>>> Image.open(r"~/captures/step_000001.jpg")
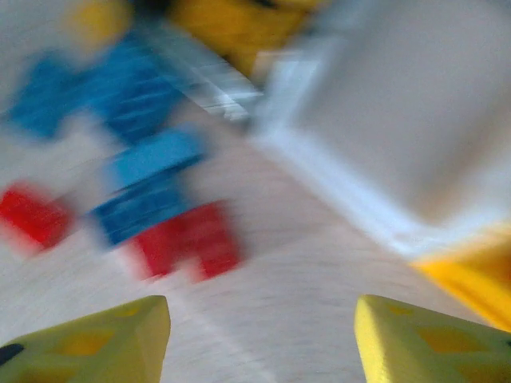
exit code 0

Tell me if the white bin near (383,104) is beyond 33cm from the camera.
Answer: No.
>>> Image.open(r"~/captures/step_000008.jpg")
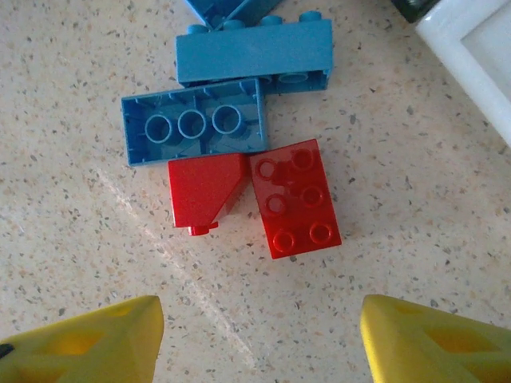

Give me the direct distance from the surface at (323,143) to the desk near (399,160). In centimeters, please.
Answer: 3.7
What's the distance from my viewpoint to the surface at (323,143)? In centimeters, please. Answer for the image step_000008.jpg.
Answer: 15.3
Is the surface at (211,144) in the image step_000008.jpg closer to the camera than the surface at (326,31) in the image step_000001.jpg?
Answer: Yes.
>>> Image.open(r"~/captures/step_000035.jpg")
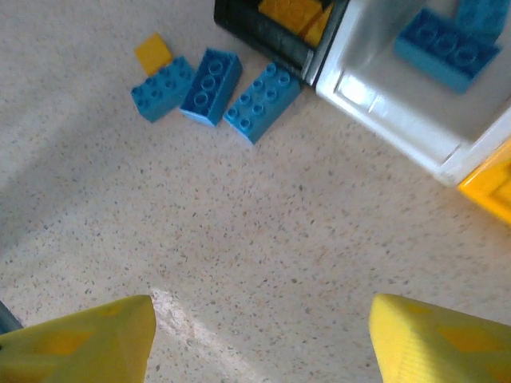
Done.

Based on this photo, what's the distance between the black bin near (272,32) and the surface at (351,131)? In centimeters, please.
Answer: 10.3
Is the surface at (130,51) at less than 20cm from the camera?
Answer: No.
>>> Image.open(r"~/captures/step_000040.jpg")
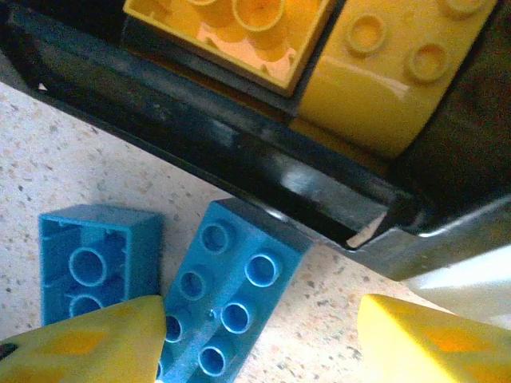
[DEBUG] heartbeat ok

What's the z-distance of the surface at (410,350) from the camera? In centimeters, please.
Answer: 6.4
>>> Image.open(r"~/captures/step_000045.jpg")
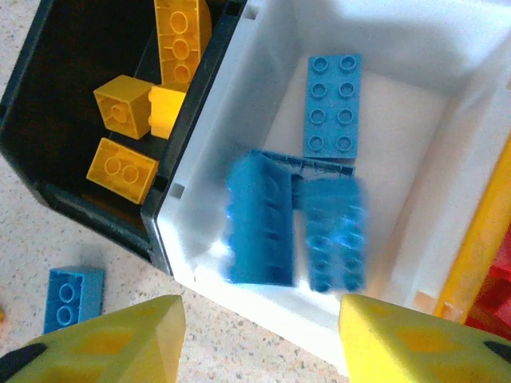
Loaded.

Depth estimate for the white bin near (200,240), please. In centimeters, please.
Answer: 17.5
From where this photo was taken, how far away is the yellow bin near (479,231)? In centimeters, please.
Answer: 11.3
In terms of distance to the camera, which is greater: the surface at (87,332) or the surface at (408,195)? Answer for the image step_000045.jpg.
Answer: surface at (408,195)
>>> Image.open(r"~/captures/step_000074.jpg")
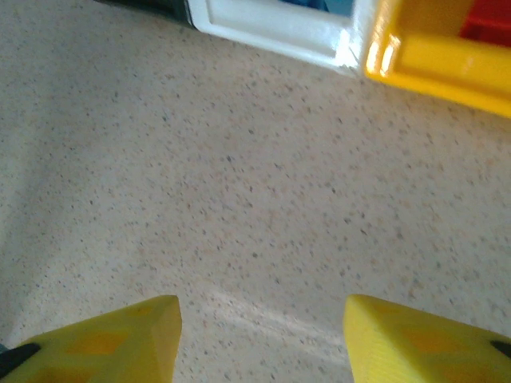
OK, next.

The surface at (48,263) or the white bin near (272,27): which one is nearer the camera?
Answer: white bin near (272,27)
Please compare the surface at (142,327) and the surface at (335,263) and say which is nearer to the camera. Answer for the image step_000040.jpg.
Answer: surface at (142,327)
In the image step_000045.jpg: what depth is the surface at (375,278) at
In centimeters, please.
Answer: 18.9
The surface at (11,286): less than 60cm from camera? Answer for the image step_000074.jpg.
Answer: Yes.
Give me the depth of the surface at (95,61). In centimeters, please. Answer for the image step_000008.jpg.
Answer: 16.7
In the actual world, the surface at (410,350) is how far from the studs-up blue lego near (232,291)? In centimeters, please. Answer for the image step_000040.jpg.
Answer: 5.1
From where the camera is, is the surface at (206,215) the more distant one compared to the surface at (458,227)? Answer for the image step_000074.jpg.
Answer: Yes.
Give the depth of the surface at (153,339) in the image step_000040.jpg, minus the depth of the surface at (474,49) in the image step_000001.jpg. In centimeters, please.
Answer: -12.3
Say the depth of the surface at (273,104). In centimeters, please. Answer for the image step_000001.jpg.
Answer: 22.5
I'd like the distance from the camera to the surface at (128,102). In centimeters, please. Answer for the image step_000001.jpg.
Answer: 21.5
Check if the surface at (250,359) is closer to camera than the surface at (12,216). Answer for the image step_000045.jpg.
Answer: Yes.
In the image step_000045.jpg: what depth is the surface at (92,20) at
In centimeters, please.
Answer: 19.7
